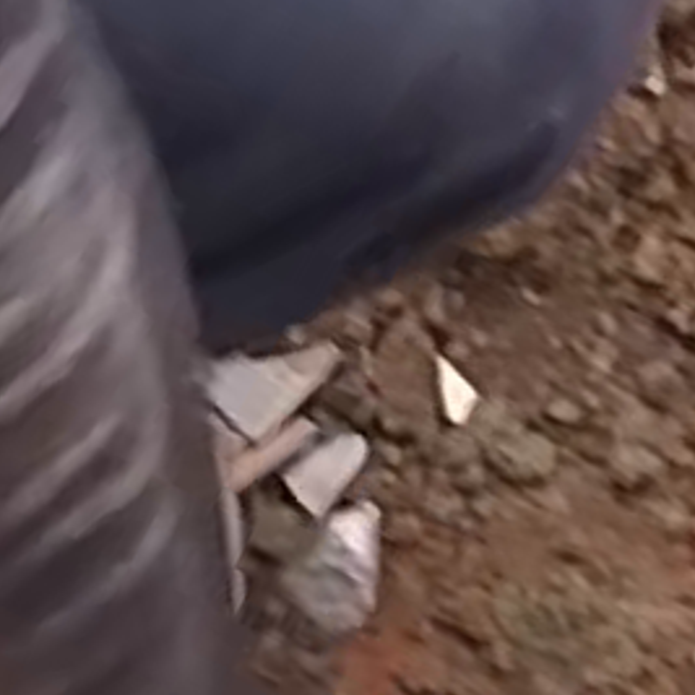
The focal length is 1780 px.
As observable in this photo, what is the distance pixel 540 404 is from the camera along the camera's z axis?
0.776 meters

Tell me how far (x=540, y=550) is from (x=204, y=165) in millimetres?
448

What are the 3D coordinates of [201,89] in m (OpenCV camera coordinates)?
(-0.027, -0.047, 0.332)

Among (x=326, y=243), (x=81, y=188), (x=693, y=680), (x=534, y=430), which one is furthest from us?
(x=534, y=430)

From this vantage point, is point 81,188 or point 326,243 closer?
point 81,188

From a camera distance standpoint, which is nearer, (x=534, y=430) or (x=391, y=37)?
(x=391, y=37)

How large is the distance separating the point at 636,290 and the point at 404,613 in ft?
0.570

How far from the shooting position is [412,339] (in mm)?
743

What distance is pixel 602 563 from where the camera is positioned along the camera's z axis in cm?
75.5

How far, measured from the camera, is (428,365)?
748mm

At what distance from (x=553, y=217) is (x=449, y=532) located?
14.0cm

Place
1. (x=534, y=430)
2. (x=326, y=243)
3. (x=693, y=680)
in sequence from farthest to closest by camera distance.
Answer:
(x=534, y=430) > (x=693, y=680) > (x=326, y=243)

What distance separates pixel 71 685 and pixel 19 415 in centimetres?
6.2

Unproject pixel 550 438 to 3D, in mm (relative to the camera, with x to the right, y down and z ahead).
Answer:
(89, 40, 781)

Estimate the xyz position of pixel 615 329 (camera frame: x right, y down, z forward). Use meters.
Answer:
(0.118, -0.008, 0.785)

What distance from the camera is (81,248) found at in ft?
0.975

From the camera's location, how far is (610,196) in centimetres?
77.4

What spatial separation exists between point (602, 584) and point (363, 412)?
0.126 m

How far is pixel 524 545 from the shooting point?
75.9cm

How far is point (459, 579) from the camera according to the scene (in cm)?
75.5

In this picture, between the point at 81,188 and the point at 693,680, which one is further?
the point at 693,680

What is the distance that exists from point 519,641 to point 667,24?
0.865 feet

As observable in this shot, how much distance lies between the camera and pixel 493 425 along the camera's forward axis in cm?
76.4
